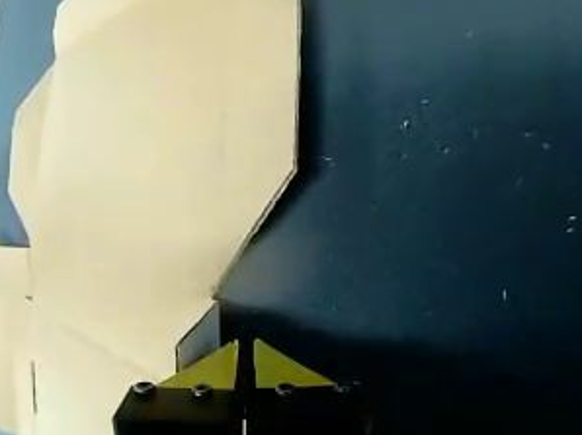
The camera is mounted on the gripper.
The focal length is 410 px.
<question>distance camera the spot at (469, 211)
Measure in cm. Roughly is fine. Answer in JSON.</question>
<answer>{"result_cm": 9}</answer>
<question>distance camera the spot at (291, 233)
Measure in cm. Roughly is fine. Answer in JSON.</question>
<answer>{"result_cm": 12}</answer>
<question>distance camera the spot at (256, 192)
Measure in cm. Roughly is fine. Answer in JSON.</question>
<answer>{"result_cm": 13}</answer>
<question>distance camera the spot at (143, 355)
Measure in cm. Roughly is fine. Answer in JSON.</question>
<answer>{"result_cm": 16}</answer>
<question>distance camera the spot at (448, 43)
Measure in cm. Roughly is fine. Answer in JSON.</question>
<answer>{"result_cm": 9}</answer>
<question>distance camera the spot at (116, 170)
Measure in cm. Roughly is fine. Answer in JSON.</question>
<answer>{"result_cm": 18}</answer>
